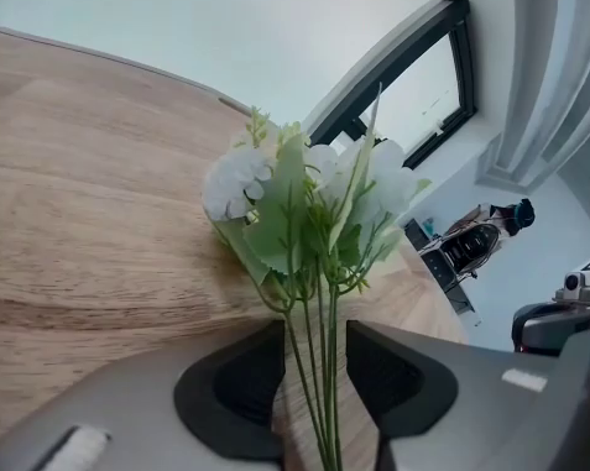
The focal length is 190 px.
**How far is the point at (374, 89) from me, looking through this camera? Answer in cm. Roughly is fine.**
66 cm

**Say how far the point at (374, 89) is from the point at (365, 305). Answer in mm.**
916 mm

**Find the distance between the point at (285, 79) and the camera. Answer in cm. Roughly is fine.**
63 cm

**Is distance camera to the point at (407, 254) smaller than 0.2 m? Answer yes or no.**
No

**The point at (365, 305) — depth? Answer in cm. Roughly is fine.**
20 cm

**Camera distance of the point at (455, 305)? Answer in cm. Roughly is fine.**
127 cm

